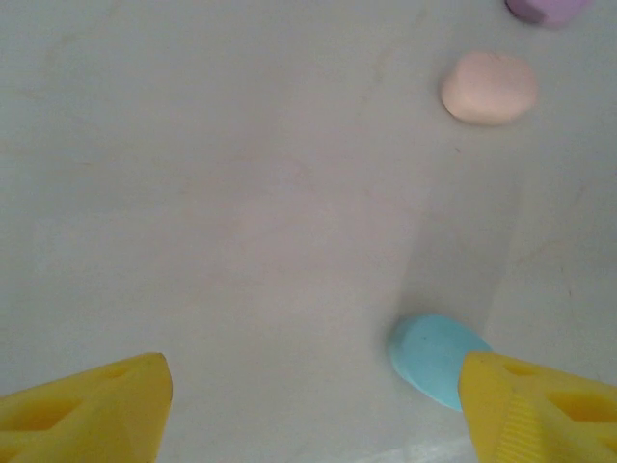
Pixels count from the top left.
The real-world width of the pink case @ (488, 86) is close to 6.0 cm.
